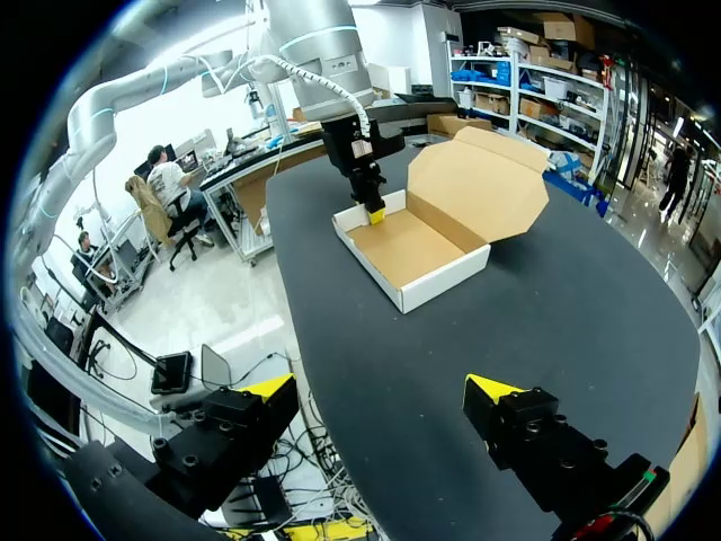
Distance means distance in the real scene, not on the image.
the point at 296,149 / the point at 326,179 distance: 0.9 m
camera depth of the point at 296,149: 1.2 m
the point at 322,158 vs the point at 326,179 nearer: The point at 326,179
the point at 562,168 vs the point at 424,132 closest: The point at 562,168
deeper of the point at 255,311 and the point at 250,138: The point at 250,138
